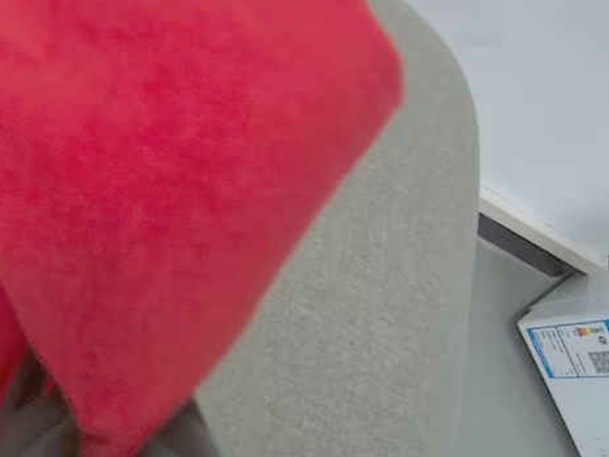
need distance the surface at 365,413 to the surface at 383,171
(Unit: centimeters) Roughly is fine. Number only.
11
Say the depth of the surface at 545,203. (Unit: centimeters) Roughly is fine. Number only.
83
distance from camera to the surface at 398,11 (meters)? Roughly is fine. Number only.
0.40
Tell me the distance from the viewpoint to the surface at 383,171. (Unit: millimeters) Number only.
330
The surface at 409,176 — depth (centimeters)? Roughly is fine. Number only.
34
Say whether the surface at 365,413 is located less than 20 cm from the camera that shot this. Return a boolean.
false
